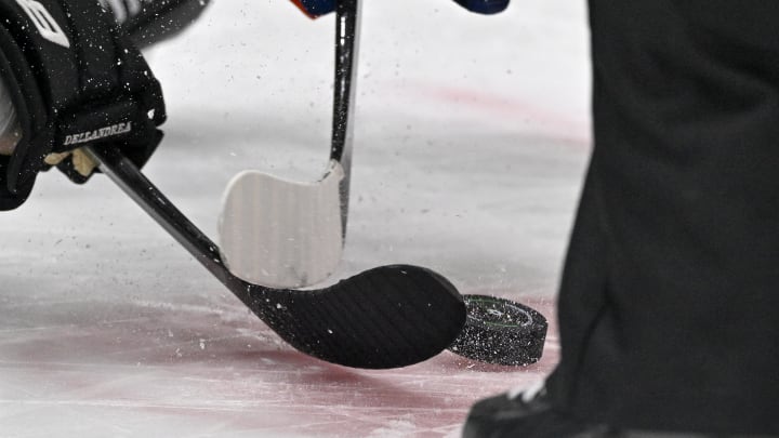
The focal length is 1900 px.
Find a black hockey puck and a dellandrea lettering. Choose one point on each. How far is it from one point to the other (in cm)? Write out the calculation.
Black hockey puck: at (501, 332), depth ≈ 140.9 cm
Dellandrea lettering: at (98, 133), depth ≈ 145.2 cm
Gap in the image plane ≈ 33.9 cm
Depth gap = 145.2 − 140.9 = 4.3 cm
Straight-line distance = √(gap in the image plane² + depth gap²) = √(33.9² + 4.3²) = 34.2 cm
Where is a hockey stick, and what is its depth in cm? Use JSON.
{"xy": [331, 312], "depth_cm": 137.8}
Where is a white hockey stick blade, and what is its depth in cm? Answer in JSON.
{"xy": [282, 228], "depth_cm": 138.2}
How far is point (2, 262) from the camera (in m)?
1.627
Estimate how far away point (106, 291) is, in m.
1.571
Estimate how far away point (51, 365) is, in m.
1.360
